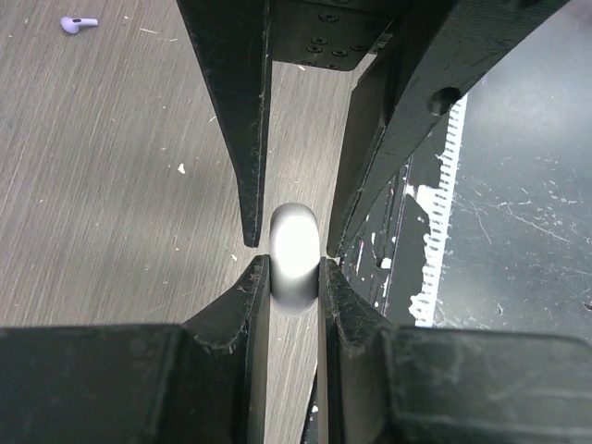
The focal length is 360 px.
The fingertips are 23.6 cm off the work surface.
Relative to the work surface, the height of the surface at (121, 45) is 0.0 cm.
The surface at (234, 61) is 29.6 cm above the work surface.
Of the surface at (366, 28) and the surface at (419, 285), the surface at (366, 28) is higher.
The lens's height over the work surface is 38.2 cm.
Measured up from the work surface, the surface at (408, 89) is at 30.3 cm.
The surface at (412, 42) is 30.8 cm above the work surface.
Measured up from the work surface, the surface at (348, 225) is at 25.1 cm.
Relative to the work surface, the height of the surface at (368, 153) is 27.8 cm.
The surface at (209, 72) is 29.1 cm above the work surface.
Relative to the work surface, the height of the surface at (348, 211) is 25.5 cm.
